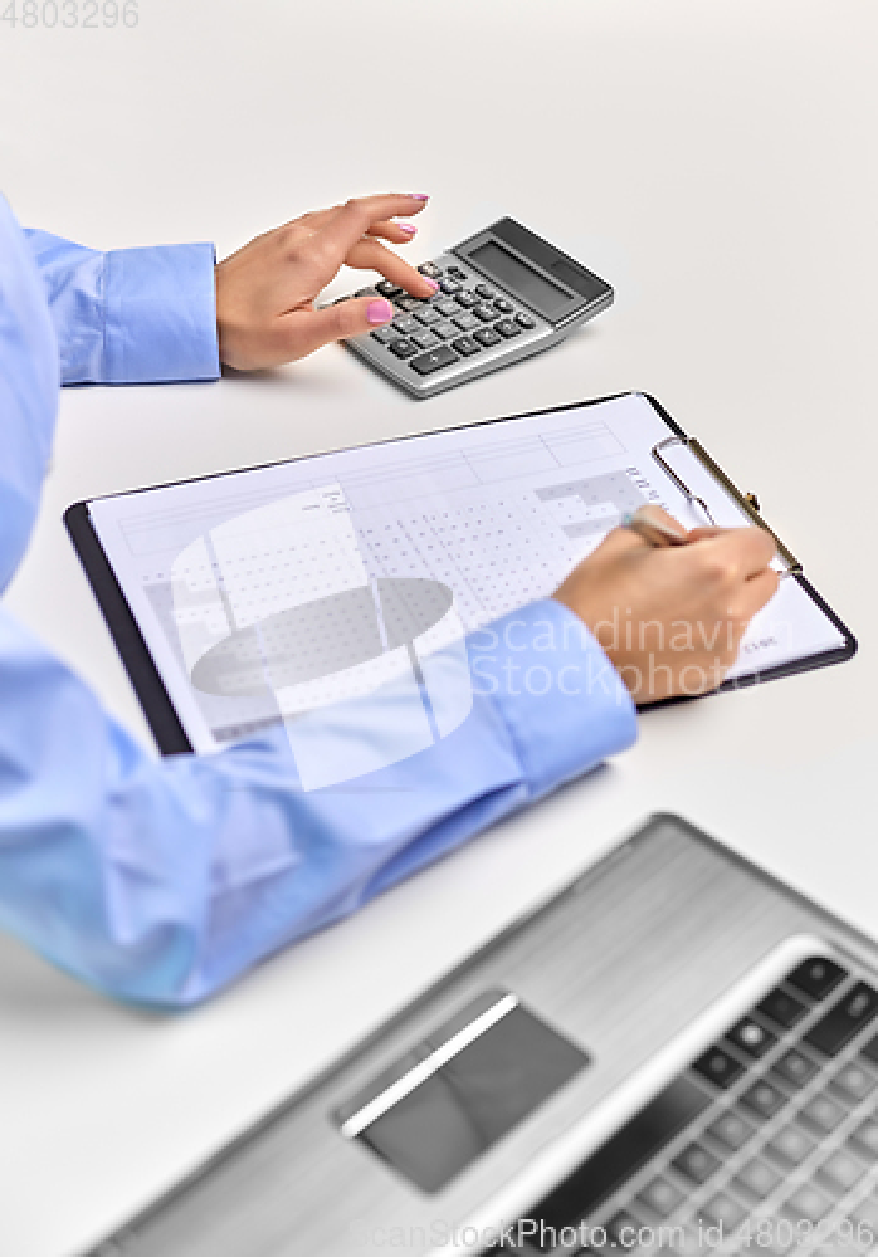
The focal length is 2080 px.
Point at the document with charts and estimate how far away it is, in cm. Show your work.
Location: (413, 546)
Edges: (119, 584), (738, 509)
Size in the image = sqrt((738 - 119)^2 + (584 - 509)^2) = 624 px
Actual size: about 29.7 cm
Distance from the camera = focal length * actual size / size in the image = 2080 * 29.7 / 624 = 99.0 cm
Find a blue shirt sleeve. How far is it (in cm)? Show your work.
Location: (129, 310)
Edges: (44, 282), (215, 338)
Size in the image = sqrt((215 - 44)^2 + (338 - 282)^2) = 180 px
Actual size: about 9.6 cm
Distance from the camera = focal length * actual size / size in the image = 2080 * 9.6 / 180 = 110.9 cm
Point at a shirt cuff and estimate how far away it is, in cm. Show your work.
Location: (552, 692)
Edges: (511, 614), (594, 765)
Size in the image = sqrt((594 - 511)^2 + (765 - 614)^2) = 172 px
Actual size: about 7.3 cm
Distance from the camera = focal length * actual size / size in the image = 2080 * 7.3 / 172 = 88.3 cm
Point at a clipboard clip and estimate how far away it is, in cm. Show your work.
Location: (725, 486)
Edges: (660, 441), (801, 564)
Size in the image = sqrt((801 - 660)^2 + (564 - 441)^2) = 187 px
Actual size: about 9.2 cm
Distance from the camera = focal length * actual size / size in the image = 2080 * 9.2 / 187 = 102.3 cm
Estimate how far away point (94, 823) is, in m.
0.788
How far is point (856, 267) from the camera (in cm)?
120.8
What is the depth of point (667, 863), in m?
0.846
